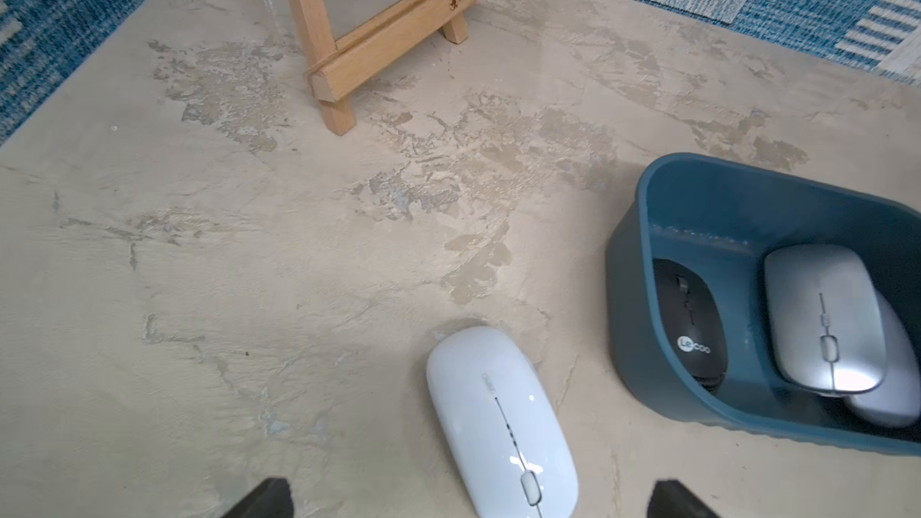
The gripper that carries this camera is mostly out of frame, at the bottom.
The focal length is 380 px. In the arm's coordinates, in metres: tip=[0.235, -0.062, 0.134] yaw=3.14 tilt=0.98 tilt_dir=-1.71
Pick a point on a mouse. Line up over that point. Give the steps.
Mouse: at (490, 401)
Where the gripper would land: (429, 498)
Offset right in the image ≈ 0.027 m
Offset up in the image ≈ 0.041 m
Image right, in the arm's axes = (cos(yaw), sin(yaw)) = (cos(3.14), sin(3.14)) = (-1.000, 0.002)
Image up, in the arm's axes = (-sin(yaw), cos(yaw)) = (-0.002, -1.000)
Move = offset right × image right + offset up × image up = 0.027 × (-1.000, 0.002) + 0.041 × (-0.002, -1.000) = (-0.027, -0.041) m
Target = tip + move = (0.235, -0.062) + (-0.027, -0.041) = (0.208, -0.103) m
Length of the move = √((-0.027)² + (-0.041)²) = 0.049 m
Lined up before moving (within 0.02 m)? 0.049 ≥ 0.02, so no
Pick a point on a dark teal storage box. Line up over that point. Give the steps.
Dark teal storage box: at (715, 212)
Where the gripper would land: (429, 498)
Offset right in the image ≈ 0.200 m
Offset up in the image ≈ 0.174 m
Image right, in the arm's axes = (cos(yaw), sin(yaw)) = (cos(3.14), sin(3.14)) = (-1.000, 0.002)
Image up, in the arm's axes = (-sin(yaw), cos(yaw)) = (-0.002, -1.000)
Move = offset right × image right + offset up × image up = 0.200 × (-1.000, 0.002) + 0.174 × (-0.002, -1.000) = (-0.200, -0.174) m
Target = tip + move = (0.235, -0.062) + (-0.200, -0.174) = (0.035, -0.236) m
Length of the move = √((-0.200)² + (-0.174)²) = 0.265 m
Lined up before moving (within 0.02 m)? 0.265 ≥ 0.02, so no
